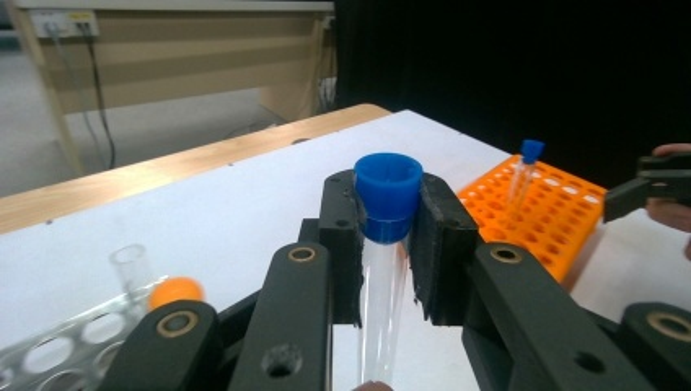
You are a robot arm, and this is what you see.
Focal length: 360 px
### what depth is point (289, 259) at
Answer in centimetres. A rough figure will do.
about 7 centimetres

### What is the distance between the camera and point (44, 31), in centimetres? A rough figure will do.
about 115 centimetres

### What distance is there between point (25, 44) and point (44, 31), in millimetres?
about 115 millimetres

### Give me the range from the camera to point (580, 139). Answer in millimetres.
about 1039 millimetres

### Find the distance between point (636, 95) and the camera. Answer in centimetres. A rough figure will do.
about 92 centimetres

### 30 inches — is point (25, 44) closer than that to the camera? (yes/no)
no

